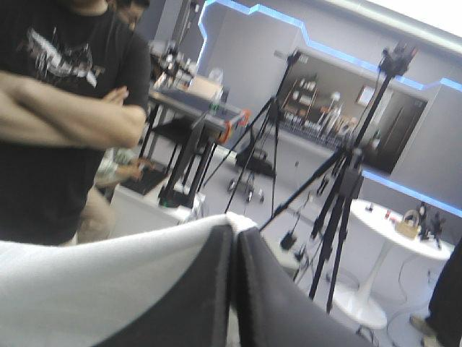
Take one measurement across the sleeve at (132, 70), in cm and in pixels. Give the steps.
Actual span ≈ 6.5 cm
Edges: (121, 69), (150, 72)
Span in the image = √((150 − 121)² + (72 − 69)²) = 29 px
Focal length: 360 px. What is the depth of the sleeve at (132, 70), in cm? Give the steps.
Depth = focal length × actual span / span in the image = 360 × 6.5 / 29 = 80.7 cm
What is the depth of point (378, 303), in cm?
300.2
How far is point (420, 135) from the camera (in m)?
4.764
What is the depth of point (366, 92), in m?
4.655
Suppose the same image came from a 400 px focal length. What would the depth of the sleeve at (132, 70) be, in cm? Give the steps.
Depth = focal length × actual span / span in the image = 400 × 6.5 / 29 = 89.7 cm
